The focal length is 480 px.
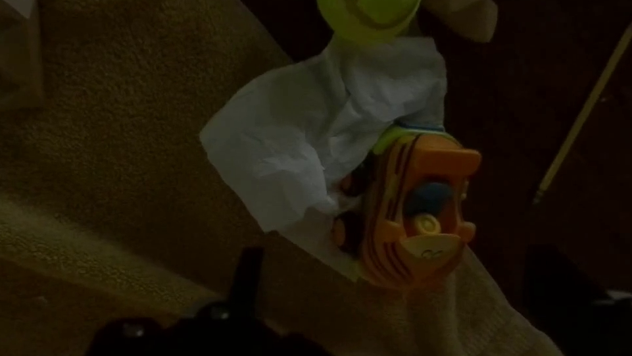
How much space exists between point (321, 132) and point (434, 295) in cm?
17.6

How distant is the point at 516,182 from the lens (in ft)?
1.345

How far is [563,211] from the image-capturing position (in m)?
0.437

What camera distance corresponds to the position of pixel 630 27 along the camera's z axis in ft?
1.292

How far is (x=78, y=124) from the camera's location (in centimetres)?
28.6

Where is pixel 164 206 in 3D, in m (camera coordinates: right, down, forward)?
(-0.100, 0.019, 0.317)

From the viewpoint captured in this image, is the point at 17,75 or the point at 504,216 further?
the point at 504,216

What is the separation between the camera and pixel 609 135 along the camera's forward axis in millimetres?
424

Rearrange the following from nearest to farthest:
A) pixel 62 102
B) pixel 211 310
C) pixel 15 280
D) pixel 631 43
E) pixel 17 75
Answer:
pixel 211 310 < pixel 17 75 < pixel 62 102 < pixel 15 280 < pixel 631 43

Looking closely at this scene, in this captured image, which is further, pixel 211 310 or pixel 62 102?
pixel 62 102

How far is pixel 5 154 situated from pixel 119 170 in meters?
0.062

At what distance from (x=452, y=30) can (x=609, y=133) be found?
7.31 inches

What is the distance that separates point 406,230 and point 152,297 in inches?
6.82

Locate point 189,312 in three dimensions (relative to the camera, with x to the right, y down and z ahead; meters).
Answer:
(-0.086, 0.092, 0.323)

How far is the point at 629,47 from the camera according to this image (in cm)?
40.0

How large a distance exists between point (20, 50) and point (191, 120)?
97mm

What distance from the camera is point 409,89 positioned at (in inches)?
13.06

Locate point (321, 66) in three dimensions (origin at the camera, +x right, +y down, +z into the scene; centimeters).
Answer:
(0.4, -7.3, 32.0)

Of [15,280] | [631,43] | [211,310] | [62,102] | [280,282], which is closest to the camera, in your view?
[211,310]

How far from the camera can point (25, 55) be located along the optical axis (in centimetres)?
25.6

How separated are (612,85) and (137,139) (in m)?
0.376

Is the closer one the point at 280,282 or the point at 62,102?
the point at 62,102

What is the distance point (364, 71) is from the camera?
1.061 ft
